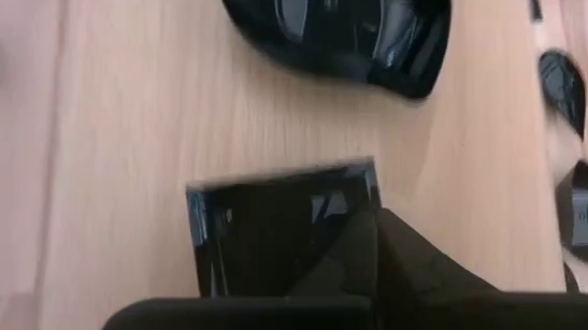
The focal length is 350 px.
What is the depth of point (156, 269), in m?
0.114
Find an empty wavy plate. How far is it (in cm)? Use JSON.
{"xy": [344, 17], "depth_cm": 11.9}
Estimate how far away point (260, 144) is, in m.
0.130
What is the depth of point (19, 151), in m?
0.241
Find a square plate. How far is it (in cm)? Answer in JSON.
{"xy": [282, 232], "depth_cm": 11.6}
